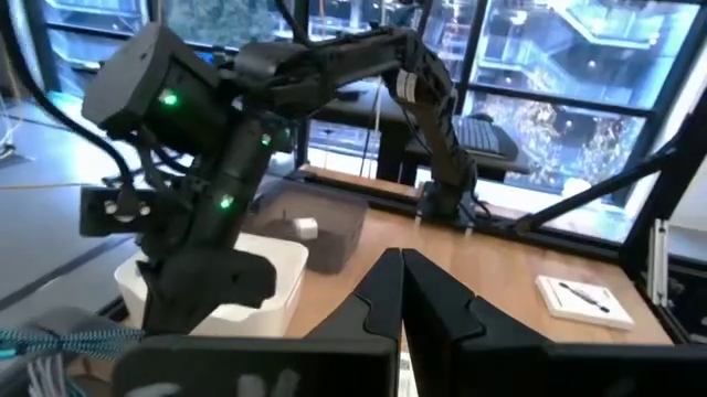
How far does the camera sit from point 584,110 (m)? Answer: 3.23 m.
point 419,217 vs point 462,51, which is further away Answer: Point 462,51.
Farther one, point 292,227 or point 588,159? Answer: Point 588,159.
Which is the more distant of point 172,292 and point 485,95? Answer: Point 485,95.
Determine the distance from point 485,95 to point 588,159. In m, please. Answer: 1.14 m.
